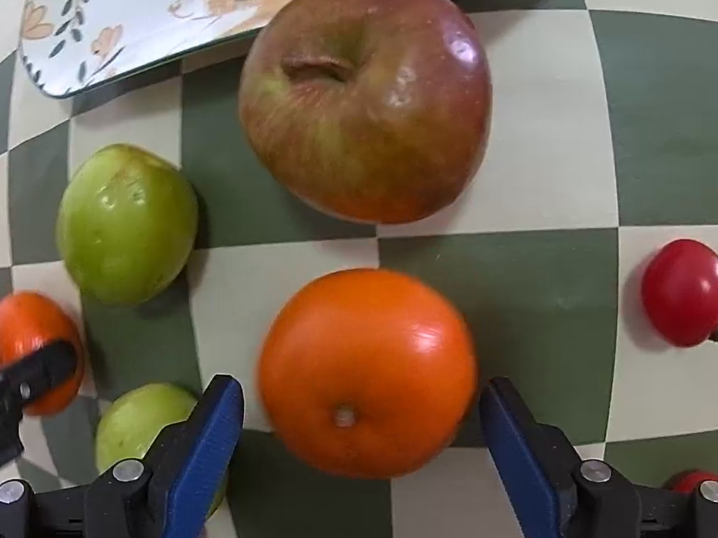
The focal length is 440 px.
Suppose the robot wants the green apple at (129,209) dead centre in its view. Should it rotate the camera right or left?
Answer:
left
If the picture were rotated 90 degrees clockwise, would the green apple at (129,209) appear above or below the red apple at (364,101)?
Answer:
above
